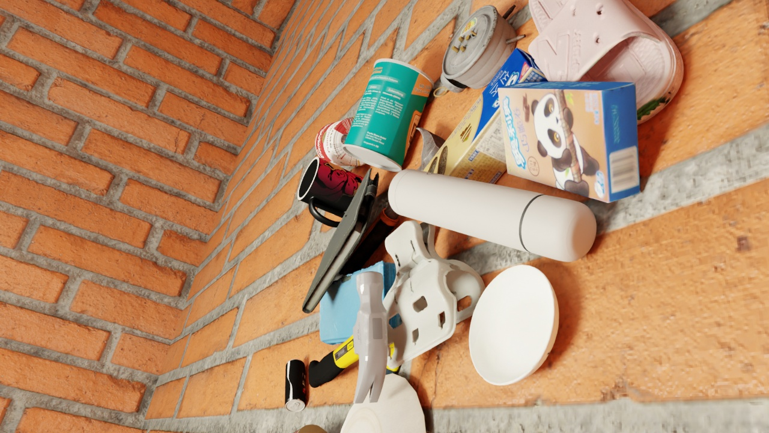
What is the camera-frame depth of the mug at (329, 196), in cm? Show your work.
Opposite edges: (341, 168), (316, 219)
Physical span across the line of sight ~ 9.9 cm
Span in the image = sqrt((341 - 316)**2 + (219 - 168)**2) = 57 px
Focal length ~ 550 px
Distance = focal length * physical span / span in the image = 550 * 9.9 / 57 = 95.5 cm
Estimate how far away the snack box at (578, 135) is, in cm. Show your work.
Opposite edges: (504, 143), (638, 143)
Physical span across the line of sight ~ 11.6 cm
Span in the image = 638 - 504 = 134 px
Distance = focal length * physical span / span in the image = 550 * 11.6 / 134 = 47.6 cm
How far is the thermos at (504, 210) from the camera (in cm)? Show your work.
Opposite edges: (389, 185), (596, 236)
Physical span across the line of sight ~ 20.1 cm
Span in the image = sqrt((596 - 389)**2 + (236 - 185)**2) = 213 px
Distance = focal length * physical span / span in the image = 550 * 20.1 / 213 = 51.9 cm
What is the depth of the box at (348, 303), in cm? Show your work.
Opposite edges: (393, 263), (321, 341)
Physical span across the line of sight ~ 14.2 cm
Span in the image = sqrt((393 - 321)**2 + (341 - 263)**2) = 106 px
Distance = focal length * physical span / span in the image = 550 * 14.2 / 106 = 73.7 cm
